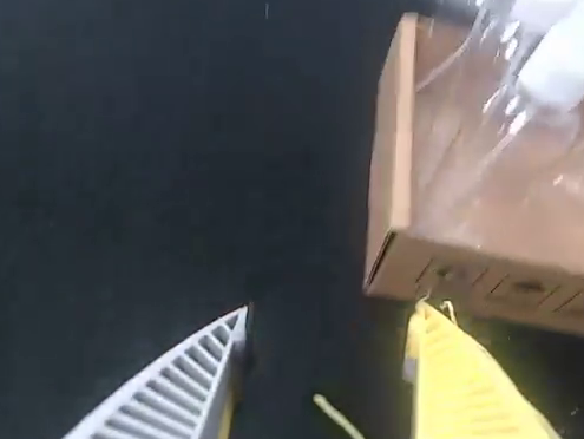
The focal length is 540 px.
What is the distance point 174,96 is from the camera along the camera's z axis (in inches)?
11.32

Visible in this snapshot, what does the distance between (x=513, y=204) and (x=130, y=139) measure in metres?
0.198

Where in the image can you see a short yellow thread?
(349, 432)

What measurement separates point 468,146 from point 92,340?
0.699 ft

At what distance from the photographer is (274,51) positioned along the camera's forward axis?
1.050ft

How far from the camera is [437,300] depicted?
23.4 cm

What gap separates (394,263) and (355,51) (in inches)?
6.67

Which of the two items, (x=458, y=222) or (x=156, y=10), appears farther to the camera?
(x=156, y=10)

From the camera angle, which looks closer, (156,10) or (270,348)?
(270,348)

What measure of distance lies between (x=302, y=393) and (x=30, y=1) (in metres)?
0.269

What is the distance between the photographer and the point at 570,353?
0.764 feet

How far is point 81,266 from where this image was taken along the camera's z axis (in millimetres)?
224

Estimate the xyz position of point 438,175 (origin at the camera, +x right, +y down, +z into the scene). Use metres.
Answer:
(0.077, -0.023, 0.280)

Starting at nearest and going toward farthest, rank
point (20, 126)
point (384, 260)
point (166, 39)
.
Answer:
1. point (384, 260)
2. point (20, 126)
3. point (166, 39)

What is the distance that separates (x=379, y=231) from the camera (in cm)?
22.0

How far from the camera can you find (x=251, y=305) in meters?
0.225

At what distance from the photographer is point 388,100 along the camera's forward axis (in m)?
0.263

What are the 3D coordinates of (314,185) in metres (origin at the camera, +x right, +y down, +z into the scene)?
(0.011, -0.017, 0.266)
